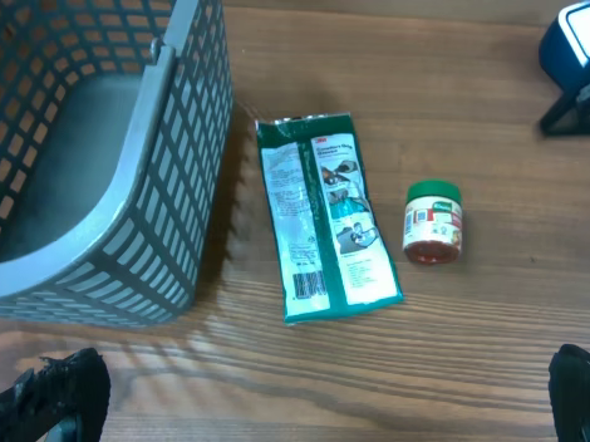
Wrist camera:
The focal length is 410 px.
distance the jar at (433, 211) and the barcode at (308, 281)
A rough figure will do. 16 cm
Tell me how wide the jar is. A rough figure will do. 6 cm
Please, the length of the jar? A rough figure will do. 10 cm
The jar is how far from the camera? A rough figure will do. 46 cm
